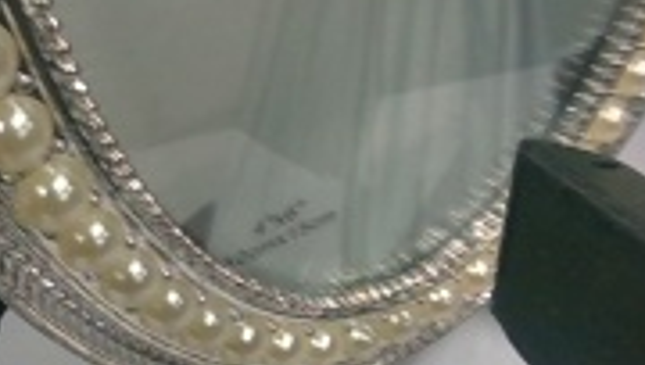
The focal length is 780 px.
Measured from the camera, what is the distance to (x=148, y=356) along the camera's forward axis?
0.084m

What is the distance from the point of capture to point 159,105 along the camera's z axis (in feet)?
0.258

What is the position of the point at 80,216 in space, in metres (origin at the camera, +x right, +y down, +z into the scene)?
(-0.023, 0.003, 0.072)

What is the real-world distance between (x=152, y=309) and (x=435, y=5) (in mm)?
51

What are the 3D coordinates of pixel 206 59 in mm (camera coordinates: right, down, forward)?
(-12, -13, 81)

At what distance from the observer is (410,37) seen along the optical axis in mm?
99

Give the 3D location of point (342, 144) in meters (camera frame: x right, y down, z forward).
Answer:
(0.002, -0.005, 0.098)

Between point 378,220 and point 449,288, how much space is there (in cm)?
2.0

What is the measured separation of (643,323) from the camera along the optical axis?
81 mm

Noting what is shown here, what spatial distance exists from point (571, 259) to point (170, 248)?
4.4 cm

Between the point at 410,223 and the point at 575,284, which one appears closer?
the point at 575,284

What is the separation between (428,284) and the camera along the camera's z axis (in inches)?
4.54

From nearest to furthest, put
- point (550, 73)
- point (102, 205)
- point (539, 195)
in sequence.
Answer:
1. point (102, 205)
2. point (539, 195)
3. point (550, 73)

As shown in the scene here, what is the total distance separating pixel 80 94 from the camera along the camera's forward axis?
0.228ft

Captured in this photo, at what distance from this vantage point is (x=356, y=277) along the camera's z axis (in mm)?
107

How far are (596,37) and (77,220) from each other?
3.35 inches

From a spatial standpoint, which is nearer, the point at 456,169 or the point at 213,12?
the point at 213,12

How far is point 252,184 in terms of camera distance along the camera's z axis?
90mm

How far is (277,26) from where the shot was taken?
86 millimetres

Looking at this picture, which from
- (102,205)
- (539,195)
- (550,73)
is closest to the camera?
(102,205)

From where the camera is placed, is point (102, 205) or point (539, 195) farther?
point (539, 195)

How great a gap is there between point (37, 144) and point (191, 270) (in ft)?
0.079
